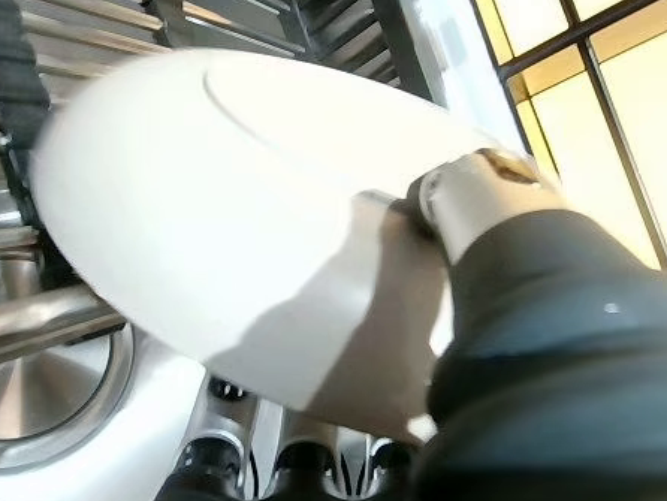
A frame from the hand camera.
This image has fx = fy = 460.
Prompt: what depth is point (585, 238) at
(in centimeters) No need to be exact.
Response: 6

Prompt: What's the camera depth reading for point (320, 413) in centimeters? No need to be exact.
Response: 9

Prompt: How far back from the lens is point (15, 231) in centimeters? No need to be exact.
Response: 14

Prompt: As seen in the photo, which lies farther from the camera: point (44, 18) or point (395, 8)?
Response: point (395, 8)

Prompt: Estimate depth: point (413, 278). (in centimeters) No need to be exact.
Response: 10

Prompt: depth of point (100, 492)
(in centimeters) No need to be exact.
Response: 28

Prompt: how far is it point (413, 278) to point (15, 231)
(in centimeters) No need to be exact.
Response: 12

